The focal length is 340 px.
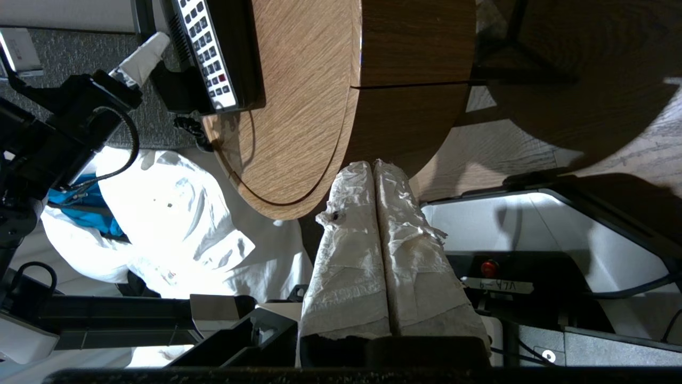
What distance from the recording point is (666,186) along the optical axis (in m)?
0.594

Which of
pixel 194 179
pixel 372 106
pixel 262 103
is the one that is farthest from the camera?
pixel 194 179

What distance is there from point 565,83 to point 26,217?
88.9cm

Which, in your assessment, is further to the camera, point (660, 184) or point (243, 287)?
point (243, 287)

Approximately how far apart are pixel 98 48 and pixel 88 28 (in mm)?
45

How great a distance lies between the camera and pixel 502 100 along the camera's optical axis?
0.786 meters

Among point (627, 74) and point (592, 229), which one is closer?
point (592, 229)

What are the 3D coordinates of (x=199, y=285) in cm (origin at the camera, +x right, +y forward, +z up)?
(-34.4, 83.4, -22.8)

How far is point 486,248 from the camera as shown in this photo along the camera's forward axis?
0.599 m

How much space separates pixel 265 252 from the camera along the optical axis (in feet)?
2.872

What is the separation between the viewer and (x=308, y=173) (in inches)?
14.24

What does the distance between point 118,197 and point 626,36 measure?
1.178 m

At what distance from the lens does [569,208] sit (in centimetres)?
48.3

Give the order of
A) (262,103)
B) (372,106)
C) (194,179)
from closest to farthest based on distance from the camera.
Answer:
(372,106) → (262,103) → (194,179)

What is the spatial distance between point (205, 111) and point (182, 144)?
1.236ft

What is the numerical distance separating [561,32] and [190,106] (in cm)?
69.6

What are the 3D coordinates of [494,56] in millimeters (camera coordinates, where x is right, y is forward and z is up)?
(349, 773, 308)

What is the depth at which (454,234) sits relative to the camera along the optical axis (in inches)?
25.33

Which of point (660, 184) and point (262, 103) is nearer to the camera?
point (262, 103)

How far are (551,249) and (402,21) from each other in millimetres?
424

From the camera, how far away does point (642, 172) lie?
0.616m

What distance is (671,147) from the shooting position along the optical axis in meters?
0.578

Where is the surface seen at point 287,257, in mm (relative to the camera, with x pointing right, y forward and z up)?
(-142, 924, -175)
